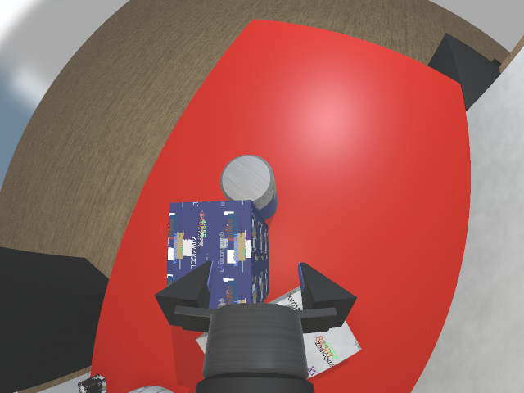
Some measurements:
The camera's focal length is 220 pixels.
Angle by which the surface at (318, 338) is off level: 0 degrees
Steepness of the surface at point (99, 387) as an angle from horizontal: 90 degrees
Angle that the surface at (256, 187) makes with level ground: 0 degrees
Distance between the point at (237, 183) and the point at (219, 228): 8.2 centimetres
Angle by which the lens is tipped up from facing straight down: 16 degrees
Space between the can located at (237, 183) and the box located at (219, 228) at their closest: 0.8 centimetres
